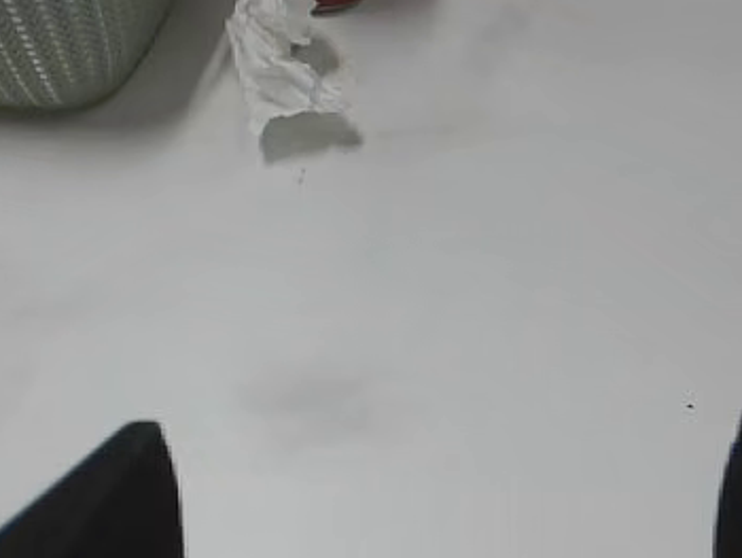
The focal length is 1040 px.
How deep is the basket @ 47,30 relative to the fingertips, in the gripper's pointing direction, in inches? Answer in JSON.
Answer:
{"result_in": 14.0}
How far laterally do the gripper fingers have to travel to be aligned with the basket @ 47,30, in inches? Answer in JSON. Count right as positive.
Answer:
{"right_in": -6.5}
